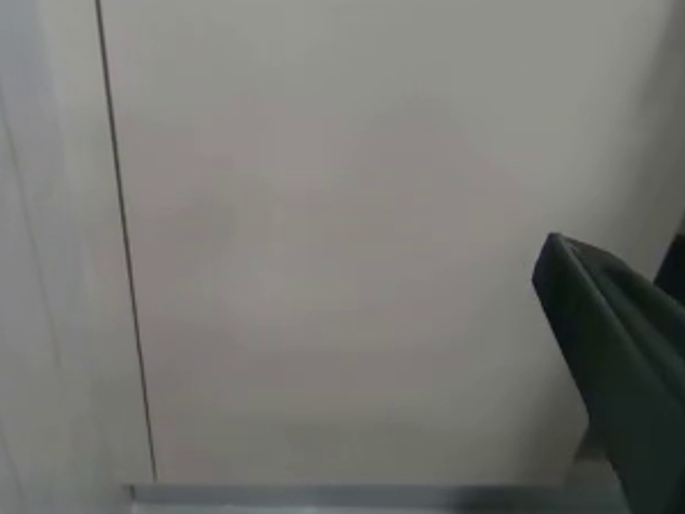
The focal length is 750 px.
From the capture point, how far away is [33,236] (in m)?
0.376

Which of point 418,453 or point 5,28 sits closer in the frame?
point 5,28

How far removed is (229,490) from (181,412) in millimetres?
172

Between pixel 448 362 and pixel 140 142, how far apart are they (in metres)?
0.311

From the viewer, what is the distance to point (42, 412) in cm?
39.3

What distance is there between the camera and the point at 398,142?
49.2 centimetres

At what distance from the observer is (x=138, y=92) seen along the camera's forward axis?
0.439 metres

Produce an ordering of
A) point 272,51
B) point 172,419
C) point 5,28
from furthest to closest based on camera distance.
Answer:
point 172,419, point 272,51, point 5,28

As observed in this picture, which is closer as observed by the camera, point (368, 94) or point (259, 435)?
point (368, 94)

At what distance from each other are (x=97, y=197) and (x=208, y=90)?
10.6 cm

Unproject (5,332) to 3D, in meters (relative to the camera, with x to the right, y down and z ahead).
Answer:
(-0.159, 0.035, 0.329)

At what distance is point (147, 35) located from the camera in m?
0.419

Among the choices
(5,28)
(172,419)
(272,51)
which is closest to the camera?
(5,28)

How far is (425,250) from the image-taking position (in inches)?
21.60

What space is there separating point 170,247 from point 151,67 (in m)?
0.132

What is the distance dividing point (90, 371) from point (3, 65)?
27.4cm

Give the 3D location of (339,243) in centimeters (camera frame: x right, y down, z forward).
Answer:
(-0.5, -0.9, 53.4)

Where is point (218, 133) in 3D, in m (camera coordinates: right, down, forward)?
(-0.079, -0.078, 0.466)

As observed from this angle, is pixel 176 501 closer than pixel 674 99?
No

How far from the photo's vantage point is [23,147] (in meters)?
0.356

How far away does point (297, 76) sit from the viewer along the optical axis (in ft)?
1.484

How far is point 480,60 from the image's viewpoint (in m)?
0.468

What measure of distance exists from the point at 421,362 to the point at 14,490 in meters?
0.356
